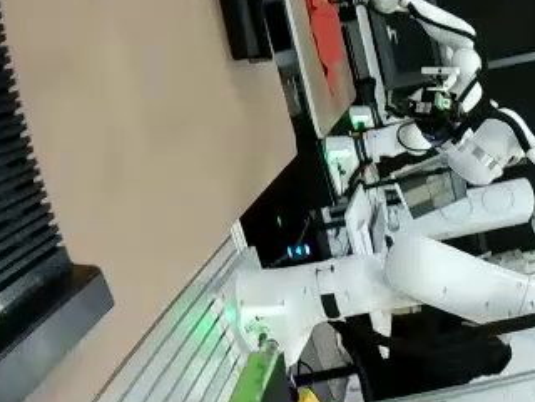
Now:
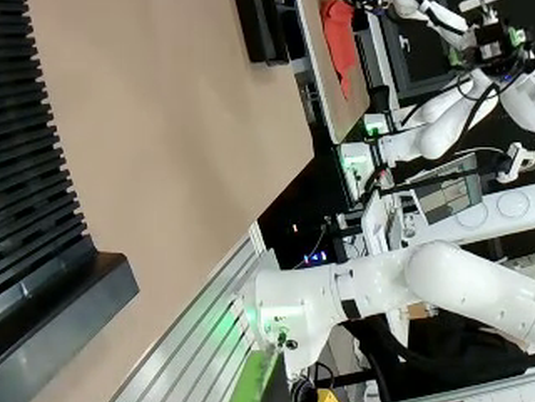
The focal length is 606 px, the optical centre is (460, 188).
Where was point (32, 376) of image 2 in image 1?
[8, 393]
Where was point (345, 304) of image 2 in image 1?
[324, 299]
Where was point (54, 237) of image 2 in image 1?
[28, 250]
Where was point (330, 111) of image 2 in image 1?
[315, 104]
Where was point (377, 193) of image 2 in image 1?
[361, 187]
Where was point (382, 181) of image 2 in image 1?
[366, 176]
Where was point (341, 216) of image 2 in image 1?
[326, 210]
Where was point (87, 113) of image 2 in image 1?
[63, 119]
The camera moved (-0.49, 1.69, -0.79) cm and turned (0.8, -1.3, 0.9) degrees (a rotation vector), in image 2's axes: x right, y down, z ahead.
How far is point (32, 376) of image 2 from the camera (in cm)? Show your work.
Match in image 1: (8, 393)
Lens distortion: too large to triangulate
Estimated depth ≈ 24.1 cm
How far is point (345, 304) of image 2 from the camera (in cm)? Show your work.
Match in image 1: (324, 299)
Lens distortion: small
Without the rotation = (324, 299) rotated by (-0.8, 1.3, -0.9) degrees = (340, 309)
Shift in x = 340 − 345 = -5 px, too small to triangulate
Estimated depth ≈ 106.4 cm
